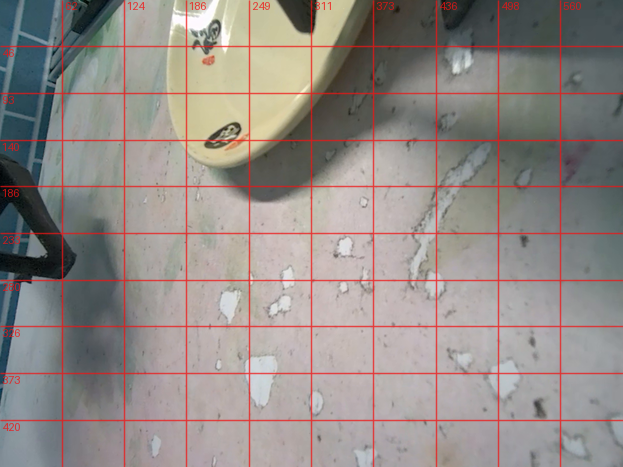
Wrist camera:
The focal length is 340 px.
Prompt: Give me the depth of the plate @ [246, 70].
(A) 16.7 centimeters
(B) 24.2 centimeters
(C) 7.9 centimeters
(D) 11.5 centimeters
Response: A

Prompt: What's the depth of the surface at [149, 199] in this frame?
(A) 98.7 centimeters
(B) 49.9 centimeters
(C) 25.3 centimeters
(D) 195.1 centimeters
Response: C

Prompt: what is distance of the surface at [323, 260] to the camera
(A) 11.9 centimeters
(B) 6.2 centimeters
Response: A

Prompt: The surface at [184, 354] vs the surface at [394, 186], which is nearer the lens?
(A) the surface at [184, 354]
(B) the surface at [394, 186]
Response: B

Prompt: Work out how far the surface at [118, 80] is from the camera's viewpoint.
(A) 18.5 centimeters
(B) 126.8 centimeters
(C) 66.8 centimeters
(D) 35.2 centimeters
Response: D

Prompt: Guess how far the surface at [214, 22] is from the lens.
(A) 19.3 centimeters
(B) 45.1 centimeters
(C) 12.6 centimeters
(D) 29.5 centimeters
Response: A

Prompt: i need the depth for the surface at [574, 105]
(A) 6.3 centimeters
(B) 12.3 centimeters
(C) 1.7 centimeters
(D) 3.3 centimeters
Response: A

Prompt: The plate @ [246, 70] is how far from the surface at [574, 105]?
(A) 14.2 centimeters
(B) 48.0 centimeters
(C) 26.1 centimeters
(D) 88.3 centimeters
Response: A

